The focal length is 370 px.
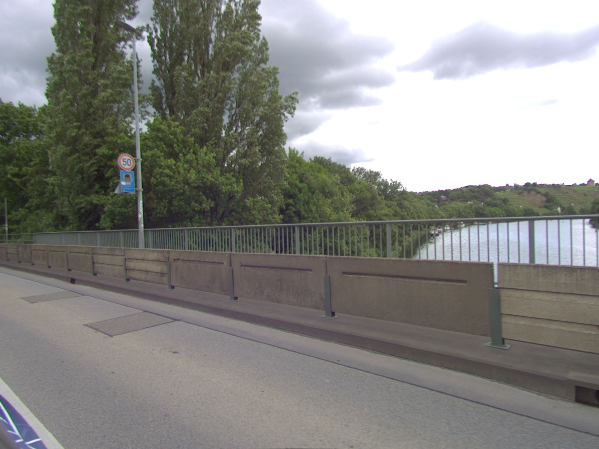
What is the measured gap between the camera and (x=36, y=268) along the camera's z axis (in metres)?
15.0

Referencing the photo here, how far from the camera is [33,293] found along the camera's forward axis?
376 inches

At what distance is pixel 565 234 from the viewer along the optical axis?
557 centimetres

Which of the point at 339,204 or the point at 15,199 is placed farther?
the point at 339,204

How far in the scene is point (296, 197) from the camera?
150 feet

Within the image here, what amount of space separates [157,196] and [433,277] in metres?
24.8

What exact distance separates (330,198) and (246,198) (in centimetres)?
2290

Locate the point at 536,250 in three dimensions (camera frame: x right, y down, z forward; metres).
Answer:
(3.65, 0.39, 5.75)

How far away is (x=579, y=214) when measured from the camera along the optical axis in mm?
5425

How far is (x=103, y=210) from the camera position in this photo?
86.7 feet

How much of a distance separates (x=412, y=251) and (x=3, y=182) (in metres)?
38.7

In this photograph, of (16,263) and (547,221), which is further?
(16,263)

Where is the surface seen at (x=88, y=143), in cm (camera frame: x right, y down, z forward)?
(-1469, -552, 2595)

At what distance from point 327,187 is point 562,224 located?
46668 mm

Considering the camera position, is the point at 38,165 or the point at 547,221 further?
the point at 38,165

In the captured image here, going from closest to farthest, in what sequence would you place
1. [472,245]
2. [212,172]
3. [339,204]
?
[472,245], [212,172], [339,204]

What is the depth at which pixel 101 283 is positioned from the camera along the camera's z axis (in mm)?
9711

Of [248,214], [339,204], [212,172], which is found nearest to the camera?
[212,172]

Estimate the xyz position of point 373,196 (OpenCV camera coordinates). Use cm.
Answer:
(1294, -467, 6512)

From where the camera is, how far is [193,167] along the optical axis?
81.1ft

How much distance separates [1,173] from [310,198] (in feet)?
108

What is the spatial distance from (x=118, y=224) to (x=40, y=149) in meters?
15.1

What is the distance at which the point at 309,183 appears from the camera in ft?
171
